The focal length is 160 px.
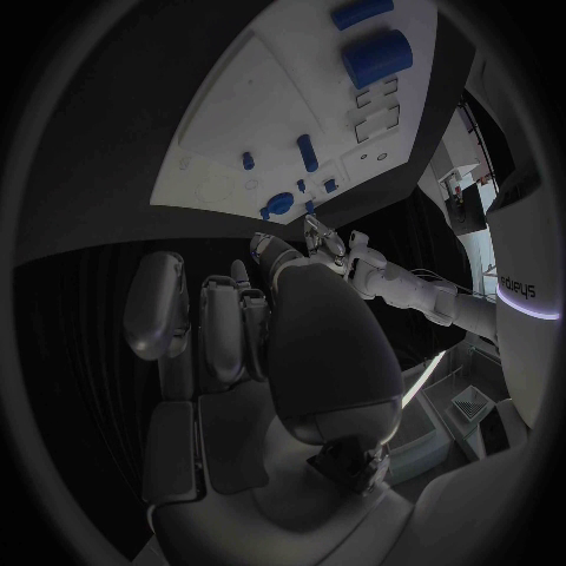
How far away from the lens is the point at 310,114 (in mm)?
133

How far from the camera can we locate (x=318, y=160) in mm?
233

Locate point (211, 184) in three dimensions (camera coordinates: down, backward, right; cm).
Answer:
(-11.5, -20.4, -9.8)

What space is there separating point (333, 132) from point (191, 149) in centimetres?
18.2

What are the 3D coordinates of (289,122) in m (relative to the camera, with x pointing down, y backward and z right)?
(-0.137, -0.136, 0.012)

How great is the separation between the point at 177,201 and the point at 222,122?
13.7cm

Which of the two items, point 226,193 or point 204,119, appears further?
point 226,193

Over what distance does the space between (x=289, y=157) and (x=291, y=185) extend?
99 mm

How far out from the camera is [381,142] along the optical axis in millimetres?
200

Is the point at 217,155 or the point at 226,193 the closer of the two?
the point at 217,155

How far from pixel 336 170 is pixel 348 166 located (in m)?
0.03

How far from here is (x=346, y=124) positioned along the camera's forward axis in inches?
6.48

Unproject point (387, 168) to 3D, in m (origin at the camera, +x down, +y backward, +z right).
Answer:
(-0.224, -0.296, 0.266)

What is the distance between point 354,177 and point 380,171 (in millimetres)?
79

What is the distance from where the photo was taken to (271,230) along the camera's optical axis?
1.727 feet

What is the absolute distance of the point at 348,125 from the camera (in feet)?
0.55

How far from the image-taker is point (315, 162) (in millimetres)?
162

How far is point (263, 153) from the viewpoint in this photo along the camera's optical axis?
171 millimetres

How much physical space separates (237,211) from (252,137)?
0.607ft

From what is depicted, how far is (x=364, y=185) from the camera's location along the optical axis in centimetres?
38.9

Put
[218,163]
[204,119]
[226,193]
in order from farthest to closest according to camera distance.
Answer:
[226,193] > [218,163] > [204,119]

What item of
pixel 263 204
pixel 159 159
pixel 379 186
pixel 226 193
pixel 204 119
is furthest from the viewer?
pixel 379 186

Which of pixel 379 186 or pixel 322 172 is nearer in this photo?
pixel 322 172
